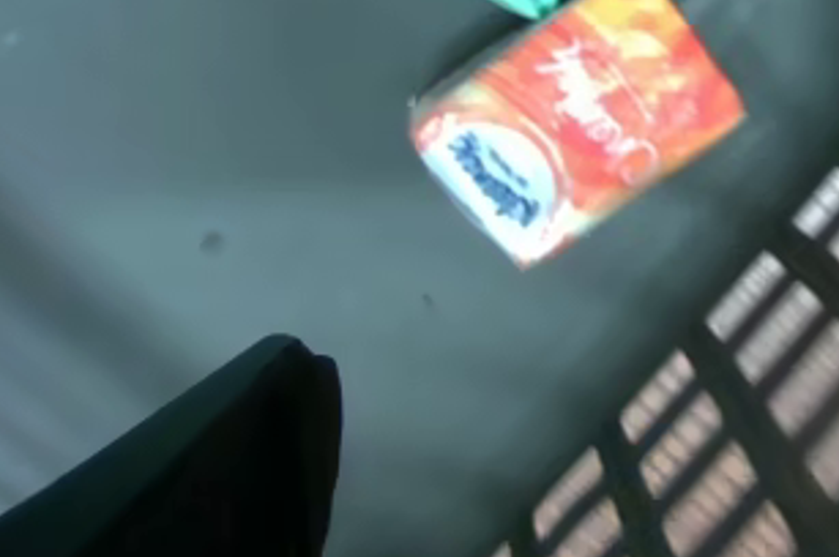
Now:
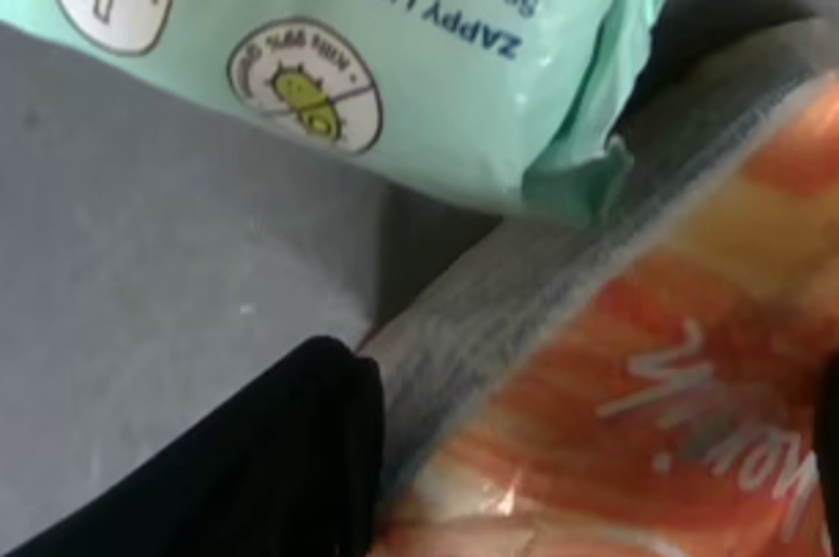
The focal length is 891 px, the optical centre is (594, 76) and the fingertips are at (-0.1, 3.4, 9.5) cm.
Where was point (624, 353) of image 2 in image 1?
[551, 47]
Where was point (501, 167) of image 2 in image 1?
out of view
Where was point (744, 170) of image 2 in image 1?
out of view
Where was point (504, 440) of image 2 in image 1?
[501, 74]
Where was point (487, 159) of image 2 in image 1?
out of view
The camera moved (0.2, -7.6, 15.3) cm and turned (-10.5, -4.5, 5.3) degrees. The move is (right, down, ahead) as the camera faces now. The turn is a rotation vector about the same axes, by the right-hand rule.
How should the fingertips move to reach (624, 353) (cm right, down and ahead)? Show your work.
Same point in image 1: (551, 47)
Lens distortion: small
Without the rotation = (551, 47) rotated by (10.5, 4.5, -5.3) degrees = (611, -118)
Disparity in y = -118 - 353 = -471 px
Pixels from centre = -118 - 76 = -194 px
Depth = (focal length * move down - pixels from centre * move ahead) / disparity = (891 * (-7.6) - (-194) * 15.3) / (-471) = (-6771.6 - (-2968.2)) / (-471) = -3803.4 / (-471) = 8.1 cm
Right of the camera = (x - centre x) * depth / focal length = (624 - 594) * 8.1 / 891 = 0.3 cm
Down from the camera = (y - centre y) * depth / focal length = (353 - 76) * 8.1 / 891 = 2.5 cm
From the fingertips = (right, down, depth) - fingertips = (0.3, 2.5, 8.1) - (-0.1, 3.4, 9.5) = (0.4, -0.9, -1.4) cm
Would closing now pinch that exact spot? maybe
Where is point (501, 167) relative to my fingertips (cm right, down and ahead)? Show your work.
Same point in image 1: out of view, so can't triangulate
Estimated depth: about 7.6 cm
Right of the camera = (x - centre x) * depth / focal length = (501 - 594) * 7.6 / 891 = -0.8 cm
Down from the camera = (y - centre y) * depth / focal length = (167 - 76) * 7.6 / 891 = 0.8 cm
From the fingertips = (right, down, depth) - fingertips = (-0.8, 0.8, 7.6) - (-0.1, 3.4, 9.5) = (-0.7, -2.6, -1.9) cm
Would closing now pinch that exact spot? no
